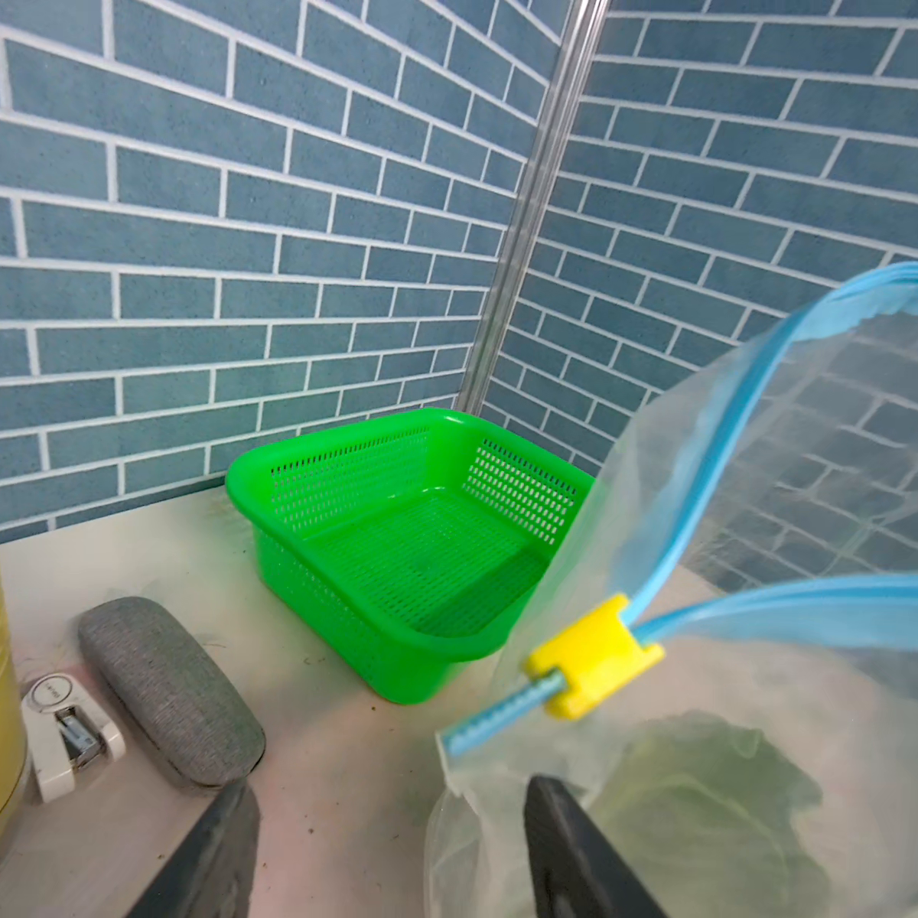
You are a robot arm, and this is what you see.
> If the grey case at column 168, row 691 were knocked straight sideways toward the closer of the photo's left and right edges, which edge would it head for, right or left?
Left.
> Would a sideways shift to the camera's left take the gripper toward or away from the white stapler at column 66, row 722?
Toward.
> Poking the grey case at column 168, row 691 so it moves away from the image's vertical centre line: right or left side?
Right.
